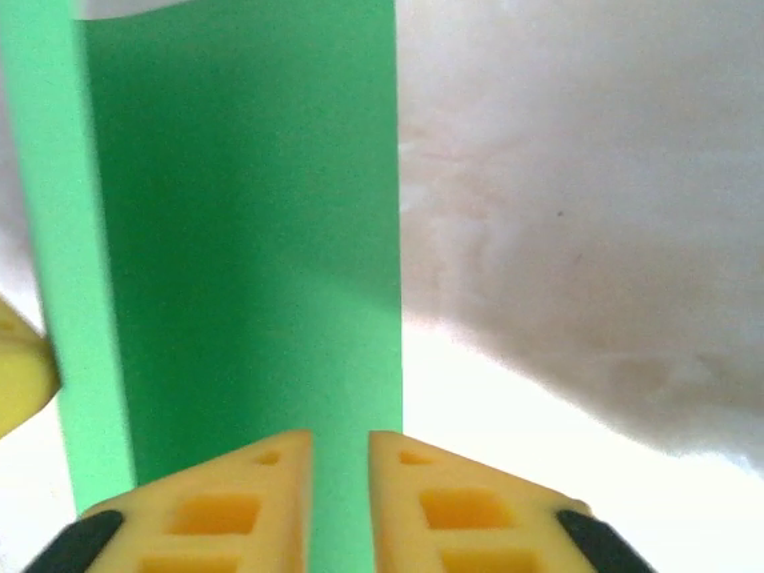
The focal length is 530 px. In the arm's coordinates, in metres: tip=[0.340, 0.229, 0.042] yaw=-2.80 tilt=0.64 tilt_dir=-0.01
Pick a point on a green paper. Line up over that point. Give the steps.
Green paper: pixel (238, 160)
Going straight down, the gripper lands at: (420, 386)
Offset right in the image ~ -0.051 m
Offset up in the image ~ 0.048 m
Image right, in the arm's axes = (cos(yaw), sin(yaw)) = (cos(-2.80), sin(-2.80)) = (-0.942, -0.335)
Image up, in the arm's axes = (-sin(yaw), cos(yaw)) = (0.335, -0.942)
Move = offset right * image right + offset up * image up = -0.051 * (-0.942, -0.335) + 0.048 * (0.335, -0.942) = (0.064, -0.028) m
Goal = tip + move = (0.340, 0.229) + (0.064, -0.028) = (0.404, 0.201) m
Length of the move = sqrt(0.064**2 + (-0.028)**2) = 0.070 m
Lined up to begin with (within 0.02 m)? 0.070 >= 0.02, so no
